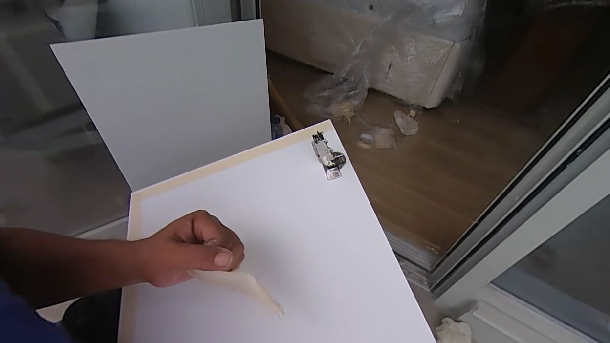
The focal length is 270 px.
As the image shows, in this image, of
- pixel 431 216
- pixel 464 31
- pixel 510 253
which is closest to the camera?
pixel 510 253

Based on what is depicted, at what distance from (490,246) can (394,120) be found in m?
0.94

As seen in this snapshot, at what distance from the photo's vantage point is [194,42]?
51.7cm

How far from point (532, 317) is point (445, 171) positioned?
68.8 cm

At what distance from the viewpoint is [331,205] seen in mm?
488

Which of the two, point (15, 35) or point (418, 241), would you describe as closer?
point (15, 35)

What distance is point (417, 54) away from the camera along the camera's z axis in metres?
1.34

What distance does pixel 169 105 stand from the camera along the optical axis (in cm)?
64.1

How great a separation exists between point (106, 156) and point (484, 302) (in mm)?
1466

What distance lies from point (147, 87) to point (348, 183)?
474 millimetres

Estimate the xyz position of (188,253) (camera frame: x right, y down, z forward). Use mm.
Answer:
(-112, 79, 264)

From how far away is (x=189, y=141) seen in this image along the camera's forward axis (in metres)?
0.75

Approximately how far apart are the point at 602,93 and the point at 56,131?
1349mm

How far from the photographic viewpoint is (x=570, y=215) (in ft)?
1.64

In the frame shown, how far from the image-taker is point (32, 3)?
68.7cm

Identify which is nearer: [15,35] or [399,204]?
[15,35]

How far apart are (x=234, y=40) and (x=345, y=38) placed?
118.0cm

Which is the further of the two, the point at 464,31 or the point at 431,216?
the point at 464,31

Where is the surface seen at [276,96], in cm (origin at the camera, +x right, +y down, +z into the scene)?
(-12.6, -33.2, 121.4)

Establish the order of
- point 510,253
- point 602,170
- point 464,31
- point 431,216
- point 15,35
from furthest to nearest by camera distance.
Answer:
point 464,31 > point 431,216 > point 15,35 > point 510,253 > point 602,170

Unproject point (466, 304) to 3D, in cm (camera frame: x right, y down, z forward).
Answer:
(46.2, 38.0, 78.7)

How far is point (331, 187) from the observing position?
0.48 meters

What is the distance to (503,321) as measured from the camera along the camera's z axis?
0.72m
